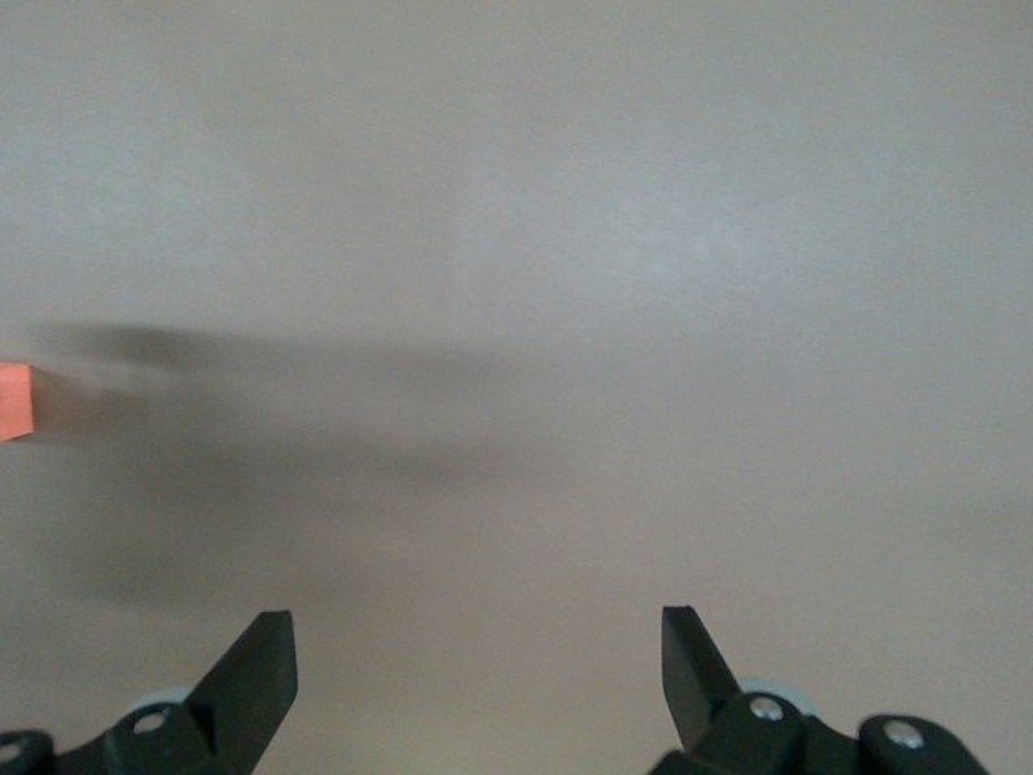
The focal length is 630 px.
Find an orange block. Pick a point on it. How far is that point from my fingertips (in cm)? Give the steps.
Where the fingertips would meet: at (479, 617), depth ≈ 16.4 cm
Orange block: at (16, 375), depth ≈ 54.0 cm
Ahead = object depth - fingertip depth = 54.0 - 16.4 = 37.6 cm
Right of the fingertips ≈ -42.9 cm
Down from the fingertips ≈ -7.3 cm
Distance = √(ahead² + right² + down²) = √(37.6² + (-42.9)² + (-7.3)²) = 57.5 cm
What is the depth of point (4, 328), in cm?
54.3
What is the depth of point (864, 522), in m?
0.528
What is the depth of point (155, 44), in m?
0.498
